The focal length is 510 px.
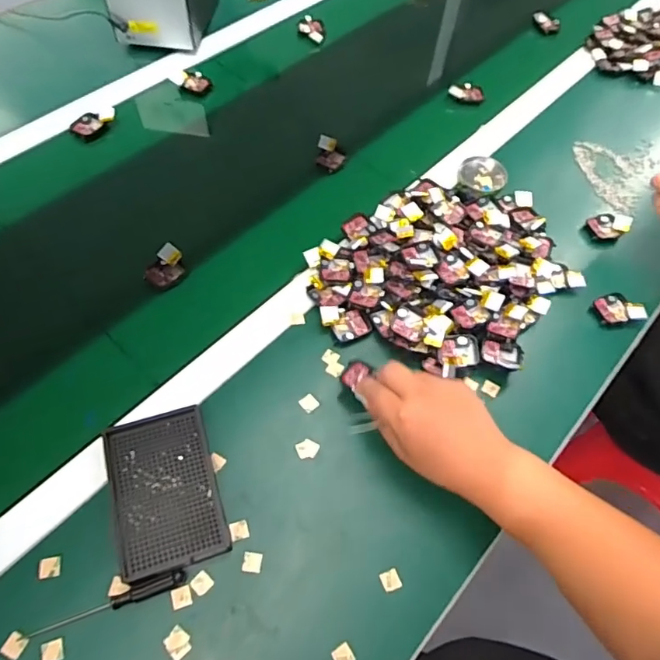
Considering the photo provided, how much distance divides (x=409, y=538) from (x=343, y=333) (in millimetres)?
219

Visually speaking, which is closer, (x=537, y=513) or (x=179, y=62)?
(x=537, y=513)

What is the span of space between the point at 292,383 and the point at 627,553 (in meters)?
0.325

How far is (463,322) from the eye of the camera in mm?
561

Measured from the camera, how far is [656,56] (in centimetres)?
84.8

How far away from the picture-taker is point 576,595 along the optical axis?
38.1 cm

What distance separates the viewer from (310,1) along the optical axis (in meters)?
0.989

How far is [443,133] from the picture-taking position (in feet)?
2.513

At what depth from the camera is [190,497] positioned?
45.9 cm

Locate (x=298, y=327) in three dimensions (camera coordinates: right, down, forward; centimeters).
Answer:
(-3.5, -0.3, 57.5)

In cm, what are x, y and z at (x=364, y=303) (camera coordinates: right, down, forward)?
(3.9, -3.0, 57.0)

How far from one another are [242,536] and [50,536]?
0.168 m

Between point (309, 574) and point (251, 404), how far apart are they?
16.9 cm

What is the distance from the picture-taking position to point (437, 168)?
2.348 feet

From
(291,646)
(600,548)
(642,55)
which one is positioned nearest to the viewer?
(600,548)

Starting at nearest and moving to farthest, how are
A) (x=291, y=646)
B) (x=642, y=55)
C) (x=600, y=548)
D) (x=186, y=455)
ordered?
(x=600, y=548), (x=291, y=646), (x=186, y=455), (x=642, y=55)

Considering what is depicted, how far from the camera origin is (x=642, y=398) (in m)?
0.707

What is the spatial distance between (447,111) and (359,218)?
0.964 feet

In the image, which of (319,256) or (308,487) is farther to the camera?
(319,256)

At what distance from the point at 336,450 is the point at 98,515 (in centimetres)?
22.3

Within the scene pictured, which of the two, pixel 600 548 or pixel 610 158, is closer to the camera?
pixel 600 548

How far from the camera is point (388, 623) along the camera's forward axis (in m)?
0.436

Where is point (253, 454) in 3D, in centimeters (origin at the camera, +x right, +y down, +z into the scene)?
(-7.4, 12.1, 49.8)
